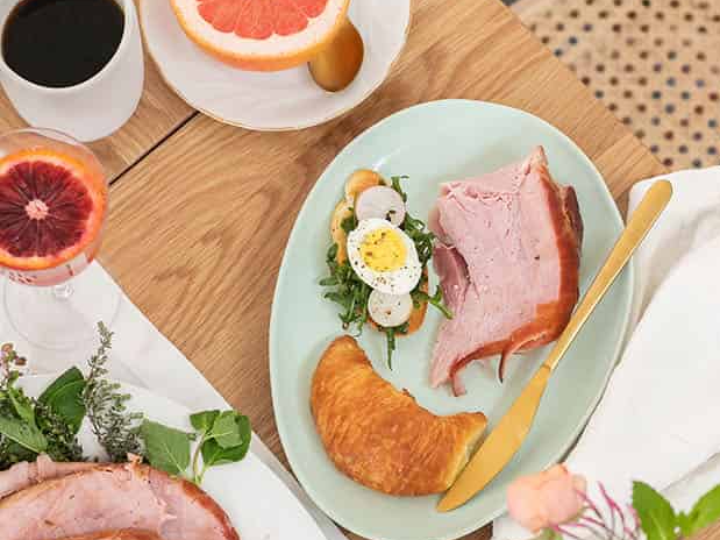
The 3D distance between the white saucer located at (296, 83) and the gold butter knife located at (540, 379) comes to 0.24 m.
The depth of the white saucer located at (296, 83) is 1.42 m.
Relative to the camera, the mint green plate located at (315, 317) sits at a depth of 1.38 m.
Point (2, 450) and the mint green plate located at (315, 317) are 0.20 m apart.
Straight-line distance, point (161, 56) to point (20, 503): 0.29 m.
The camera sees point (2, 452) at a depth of 1.33 m.
